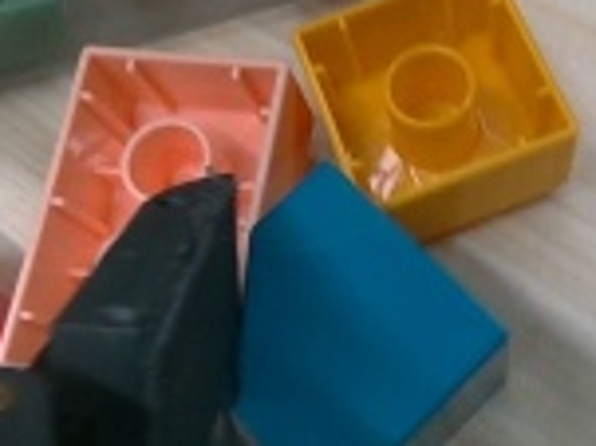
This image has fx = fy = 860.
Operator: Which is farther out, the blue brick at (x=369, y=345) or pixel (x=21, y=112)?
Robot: My answer is pixel (x=21, y=112).
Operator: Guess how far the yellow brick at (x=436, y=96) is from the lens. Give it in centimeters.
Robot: The yellow brick at (x=436, y=96) sits about 12.5 centimeters away.
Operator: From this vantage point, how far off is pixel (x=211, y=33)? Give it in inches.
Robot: Its depth is about 6.1 inches.
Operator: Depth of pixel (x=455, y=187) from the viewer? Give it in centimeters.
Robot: 11.6 centimeters from the camera.
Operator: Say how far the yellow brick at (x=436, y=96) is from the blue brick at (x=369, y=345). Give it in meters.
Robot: Best guess: 0.043 meters.
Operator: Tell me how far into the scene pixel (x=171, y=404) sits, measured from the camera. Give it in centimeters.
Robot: The depth is 6.9 centimeters.
